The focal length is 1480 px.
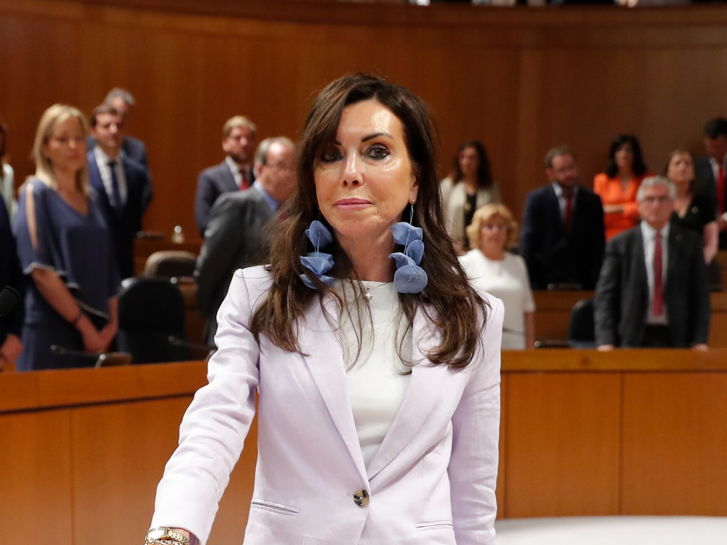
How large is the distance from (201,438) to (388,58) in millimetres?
9228

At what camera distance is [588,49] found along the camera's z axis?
11.0m

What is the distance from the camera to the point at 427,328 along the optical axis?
5.68 feet

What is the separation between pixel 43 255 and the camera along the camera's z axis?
470 centimetres

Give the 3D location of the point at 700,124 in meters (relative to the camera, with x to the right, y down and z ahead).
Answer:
(2.37, -1.04, 10.93)

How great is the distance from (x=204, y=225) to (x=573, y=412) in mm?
1890

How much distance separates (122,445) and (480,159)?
180 inches

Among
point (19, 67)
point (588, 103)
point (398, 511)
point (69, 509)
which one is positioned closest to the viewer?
point (398, 511)

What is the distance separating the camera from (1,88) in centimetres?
882

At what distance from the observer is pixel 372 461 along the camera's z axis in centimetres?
168

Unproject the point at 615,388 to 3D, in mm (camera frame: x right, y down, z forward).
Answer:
(1113, 522, 6710)

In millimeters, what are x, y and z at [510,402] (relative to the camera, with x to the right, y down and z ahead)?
(654, 586, 6678)

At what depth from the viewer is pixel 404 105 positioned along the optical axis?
1.75 meters

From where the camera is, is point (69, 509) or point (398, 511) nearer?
point (398, 511)

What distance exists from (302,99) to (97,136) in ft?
12.8

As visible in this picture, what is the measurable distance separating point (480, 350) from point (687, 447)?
16.9 feet

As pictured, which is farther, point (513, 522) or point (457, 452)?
point (513, 522)

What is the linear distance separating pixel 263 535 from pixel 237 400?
16cm

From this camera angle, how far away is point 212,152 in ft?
33.3

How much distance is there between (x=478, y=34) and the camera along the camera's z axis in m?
10.8

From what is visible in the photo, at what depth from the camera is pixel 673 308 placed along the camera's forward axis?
686cm

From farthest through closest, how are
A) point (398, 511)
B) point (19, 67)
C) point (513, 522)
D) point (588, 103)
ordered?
point (588, 103) → point (19, 67) → point (513, 522) → point (398, 511)

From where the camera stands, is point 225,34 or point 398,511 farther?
point 225,34
